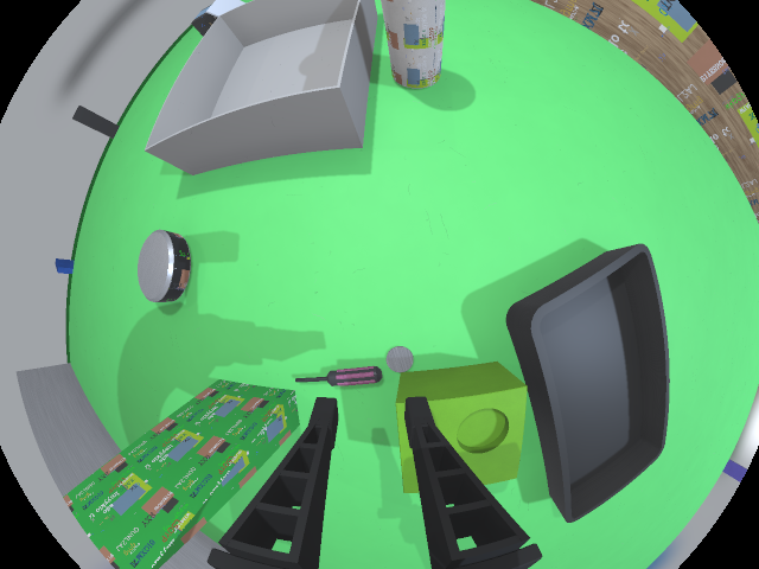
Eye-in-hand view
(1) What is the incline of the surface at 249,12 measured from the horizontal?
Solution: 90°
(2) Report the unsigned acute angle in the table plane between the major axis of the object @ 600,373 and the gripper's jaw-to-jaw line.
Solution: 67°
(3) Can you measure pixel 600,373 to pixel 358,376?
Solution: 23.7 cm
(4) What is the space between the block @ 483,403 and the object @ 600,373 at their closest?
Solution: 1.9 cm
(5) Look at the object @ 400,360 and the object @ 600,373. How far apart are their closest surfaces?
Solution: 8.4 cm
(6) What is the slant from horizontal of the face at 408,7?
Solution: 90°
